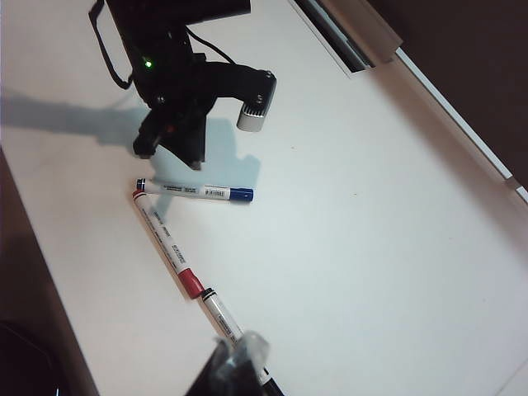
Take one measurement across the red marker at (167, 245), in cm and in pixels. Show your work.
Actual size: about 14.3 cm
Endpoints: (136, 192), (198, 295)
Size in pixels = sqrt((198 - 136)^2 + (295 - 192)^2) = 120 px
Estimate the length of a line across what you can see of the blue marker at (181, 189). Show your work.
Actual size: about 14.4 cm
Endpoints: (136, 185), (252, 196)
Size in pixels = sqrt((252 - 136)^2 + (196 - 185)^2) = 117 px
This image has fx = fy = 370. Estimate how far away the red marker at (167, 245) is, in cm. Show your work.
Depth = focal length * actual size / size in pixels = 370 * 14.3 / 120 = 44.1 cm
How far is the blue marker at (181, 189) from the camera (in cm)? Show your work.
Depth = focal length * actual size / size in pixels = 370 * 14.4 / 117 = 45.5 cm
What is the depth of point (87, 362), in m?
0.359
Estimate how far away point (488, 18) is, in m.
0.585
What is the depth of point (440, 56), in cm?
67.8
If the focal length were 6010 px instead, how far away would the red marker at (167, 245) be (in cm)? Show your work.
Depth = focal length * actual size / size in pixels = 6010 * 14.3 / 120 = 716.2 cm
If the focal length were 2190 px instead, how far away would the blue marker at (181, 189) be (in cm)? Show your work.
Depth = focal length * actual size / size in pixels = 2190 * 14.4 / 117 = 269.5 cm
